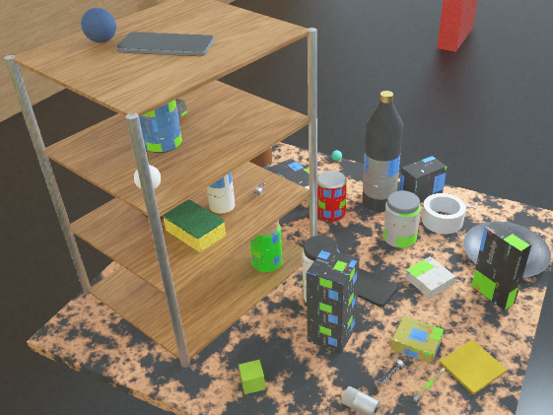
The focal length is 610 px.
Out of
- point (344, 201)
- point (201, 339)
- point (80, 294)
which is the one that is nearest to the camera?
point (201, 339)

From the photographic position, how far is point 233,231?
48.09 inches

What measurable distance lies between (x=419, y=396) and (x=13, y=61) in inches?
35.83

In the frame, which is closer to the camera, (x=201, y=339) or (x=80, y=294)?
(x=201, y=339)

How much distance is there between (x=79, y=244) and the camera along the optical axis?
2749 mm

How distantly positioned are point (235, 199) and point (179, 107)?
0.734 feet

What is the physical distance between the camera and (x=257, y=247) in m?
1.336

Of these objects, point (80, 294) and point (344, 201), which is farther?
point (344, 201)

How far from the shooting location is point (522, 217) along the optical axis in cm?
150.5

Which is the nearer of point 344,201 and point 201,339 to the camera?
point 201,339

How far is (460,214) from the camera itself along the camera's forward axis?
4.756ft

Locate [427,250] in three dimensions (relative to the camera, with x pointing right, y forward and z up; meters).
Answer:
(0.357, 1.423, -0.103)

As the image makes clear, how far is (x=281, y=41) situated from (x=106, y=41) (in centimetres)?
30.1

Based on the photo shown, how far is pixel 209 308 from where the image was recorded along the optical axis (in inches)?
51.34

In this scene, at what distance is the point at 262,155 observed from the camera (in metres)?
1.692

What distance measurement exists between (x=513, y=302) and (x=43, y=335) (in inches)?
38.49

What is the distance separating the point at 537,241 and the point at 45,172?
3.558 feet

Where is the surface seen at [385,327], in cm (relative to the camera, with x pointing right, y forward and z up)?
(22.6, 124.3, -24.8)

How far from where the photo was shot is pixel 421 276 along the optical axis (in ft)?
4.327

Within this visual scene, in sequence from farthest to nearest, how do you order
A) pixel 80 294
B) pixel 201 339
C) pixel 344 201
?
pixel 344 201 > pixel 80 294 > pixel 201 339

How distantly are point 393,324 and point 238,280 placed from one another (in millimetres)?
358

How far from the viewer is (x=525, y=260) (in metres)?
1.197

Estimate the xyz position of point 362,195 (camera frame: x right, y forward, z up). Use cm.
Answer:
(22.7, 160.7, 3.1)
